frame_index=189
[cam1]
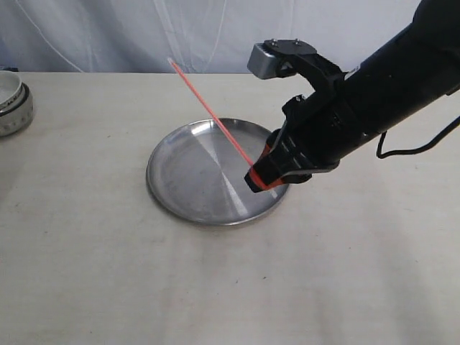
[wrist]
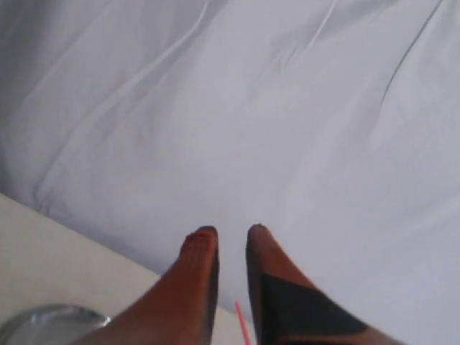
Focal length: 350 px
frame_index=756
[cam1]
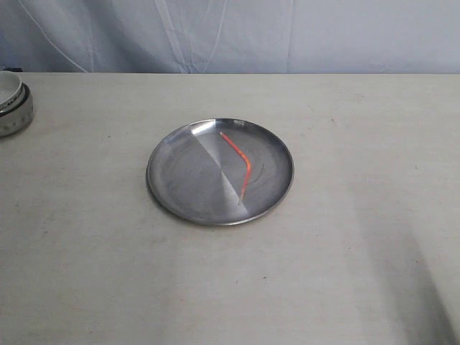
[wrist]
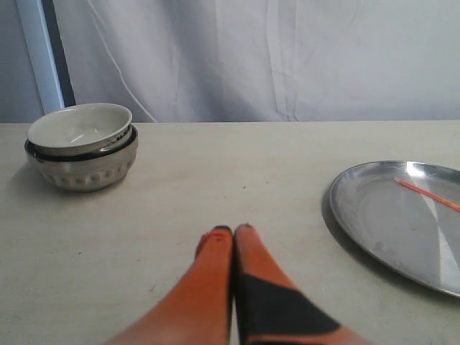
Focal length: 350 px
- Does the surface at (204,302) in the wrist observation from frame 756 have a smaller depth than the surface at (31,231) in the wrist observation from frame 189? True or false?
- True.
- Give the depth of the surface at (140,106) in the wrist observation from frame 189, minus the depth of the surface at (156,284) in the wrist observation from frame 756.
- 32.8 cm.
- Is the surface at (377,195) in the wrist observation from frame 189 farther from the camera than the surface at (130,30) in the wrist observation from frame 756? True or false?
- True.
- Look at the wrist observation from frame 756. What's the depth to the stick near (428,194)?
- About 48.2 cm.
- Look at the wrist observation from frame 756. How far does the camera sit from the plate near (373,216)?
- About 43.9 cm.
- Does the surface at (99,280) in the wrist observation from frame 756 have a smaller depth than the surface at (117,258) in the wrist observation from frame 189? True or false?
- True.
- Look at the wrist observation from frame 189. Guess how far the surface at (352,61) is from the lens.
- About 70.8 cm.
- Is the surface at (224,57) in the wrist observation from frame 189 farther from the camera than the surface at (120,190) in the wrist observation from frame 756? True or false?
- True.
